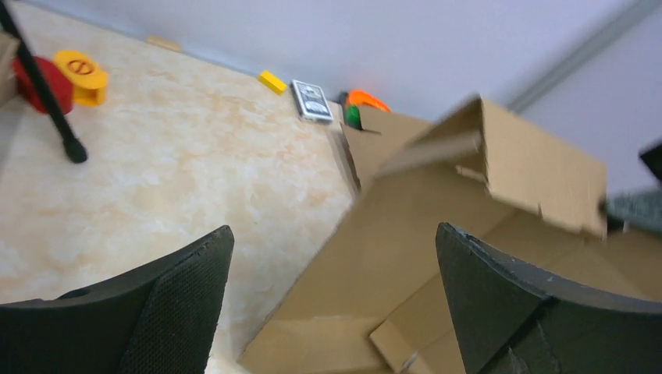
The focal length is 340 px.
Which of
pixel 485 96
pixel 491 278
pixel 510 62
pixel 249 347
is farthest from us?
pixel 485 96

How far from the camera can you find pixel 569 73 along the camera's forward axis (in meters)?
0.804

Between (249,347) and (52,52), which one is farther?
(52,52)

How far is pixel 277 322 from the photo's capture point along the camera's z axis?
1.249 ft

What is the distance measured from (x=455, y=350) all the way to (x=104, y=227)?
42.1 centimetres

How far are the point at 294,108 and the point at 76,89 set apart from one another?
0.330m

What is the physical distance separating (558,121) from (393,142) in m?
0.439

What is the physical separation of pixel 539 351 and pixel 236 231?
389 mm

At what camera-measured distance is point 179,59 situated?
21.26 inches

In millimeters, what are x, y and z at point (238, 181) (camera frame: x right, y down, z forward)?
(-136, -8, 467)

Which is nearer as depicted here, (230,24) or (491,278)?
(491,278)

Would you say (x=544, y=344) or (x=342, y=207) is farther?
(x=342, y=207)

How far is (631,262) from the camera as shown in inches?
10.82

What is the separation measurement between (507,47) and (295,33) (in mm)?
477

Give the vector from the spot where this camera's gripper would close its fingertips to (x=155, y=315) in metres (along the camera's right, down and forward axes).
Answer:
(-0.045, 0.013, -0.065)

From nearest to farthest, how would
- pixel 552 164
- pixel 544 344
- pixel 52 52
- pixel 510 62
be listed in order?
pixel 544 344, pixel 552 164, pixel 52 52, pixel 510 62

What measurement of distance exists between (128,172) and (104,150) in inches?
1.47

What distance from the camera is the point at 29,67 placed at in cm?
29.3

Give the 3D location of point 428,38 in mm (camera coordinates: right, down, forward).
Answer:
(184, -298, 673)

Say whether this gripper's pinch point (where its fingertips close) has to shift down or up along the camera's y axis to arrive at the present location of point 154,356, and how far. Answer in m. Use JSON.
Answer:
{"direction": "down", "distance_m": 0.023}

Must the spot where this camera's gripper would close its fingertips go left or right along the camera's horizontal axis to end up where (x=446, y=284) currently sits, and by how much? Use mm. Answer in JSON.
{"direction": "right", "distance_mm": 44}

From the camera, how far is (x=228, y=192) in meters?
0.448

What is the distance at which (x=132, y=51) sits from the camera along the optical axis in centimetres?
49.4

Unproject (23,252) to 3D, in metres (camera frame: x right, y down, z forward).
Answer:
(-0.279, 0.058, 0.297)

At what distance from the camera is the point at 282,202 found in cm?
48.9

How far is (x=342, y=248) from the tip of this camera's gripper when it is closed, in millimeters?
161

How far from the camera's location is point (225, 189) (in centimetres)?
44.8
